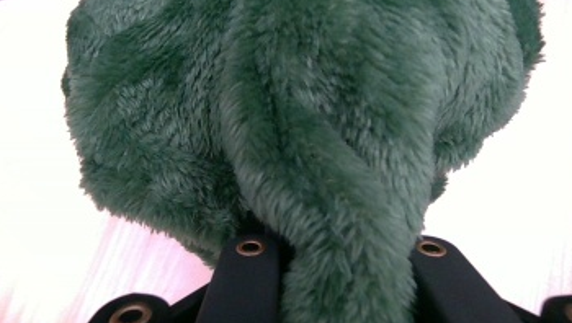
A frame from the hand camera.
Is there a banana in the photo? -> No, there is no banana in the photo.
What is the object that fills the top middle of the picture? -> A furry plush toy.
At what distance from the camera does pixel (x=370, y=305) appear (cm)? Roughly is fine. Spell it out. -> Six centimetres.
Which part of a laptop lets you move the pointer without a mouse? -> The touchpad.
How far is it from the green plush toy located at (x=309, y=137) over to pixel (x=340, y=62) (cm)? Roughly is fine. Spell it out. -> Two centimetres.
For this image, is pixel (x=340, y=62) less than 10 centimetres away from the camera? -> Yes.
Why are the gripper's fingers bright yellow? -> They're black, not yellow.
